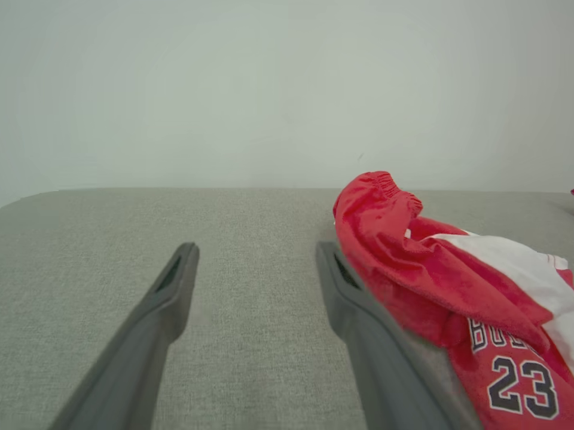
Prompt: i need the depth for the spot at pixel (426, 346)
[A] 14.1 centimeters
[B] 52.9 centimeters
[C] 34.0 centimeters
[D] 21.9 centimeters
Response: [D]

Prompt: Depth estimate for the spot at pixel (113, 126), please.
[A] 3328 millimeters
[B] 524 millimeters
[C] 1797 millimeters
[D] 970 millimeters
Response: [B]

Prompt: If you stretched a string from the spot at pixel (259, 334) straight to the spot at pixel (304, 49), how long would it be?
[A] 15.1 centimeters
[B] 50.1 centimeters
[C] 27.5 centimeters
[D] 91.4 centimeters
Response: [B]

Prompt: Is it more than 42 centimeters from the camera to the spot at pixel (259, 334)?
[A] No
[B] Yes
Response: [A]

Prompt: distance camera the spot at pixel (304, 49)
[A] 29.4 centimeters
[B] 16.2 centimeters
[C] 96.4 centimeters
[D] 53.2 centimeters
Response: [D]

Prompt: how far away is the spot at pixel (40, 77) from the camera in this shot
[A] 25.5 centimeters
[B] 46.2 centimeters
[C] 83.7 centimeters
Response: [B]

